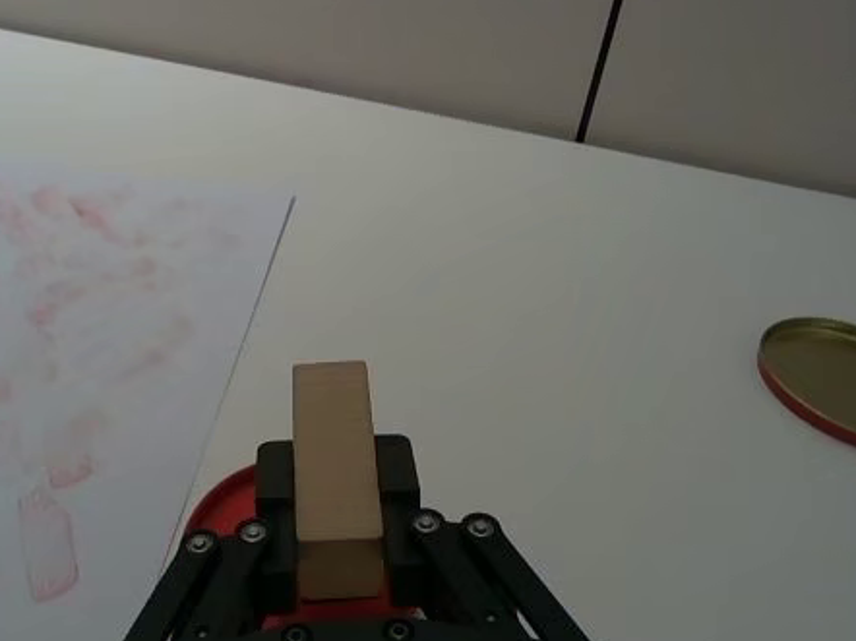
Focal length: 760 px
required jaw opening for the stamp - 1.7 cm
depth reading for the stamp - 15.6 cm
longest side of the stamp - 4.9 cm
